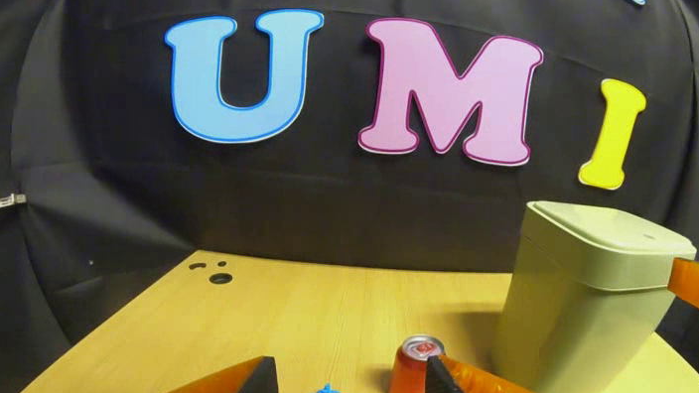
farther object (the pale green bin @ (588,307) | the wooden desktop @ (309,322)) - the wooden desktop
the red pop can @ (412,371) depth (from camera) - 312 millimetres
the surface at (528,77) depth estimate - 533 millimetres
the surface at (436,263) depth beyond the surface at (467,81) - 164 millimetres
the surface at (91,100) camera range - 576 millimetres
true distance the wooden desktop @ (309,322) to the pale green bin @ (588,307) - 452 millimetres
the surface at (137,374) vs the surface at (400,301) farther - the surface at (400,301)
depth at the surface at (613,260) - 191 millimetres
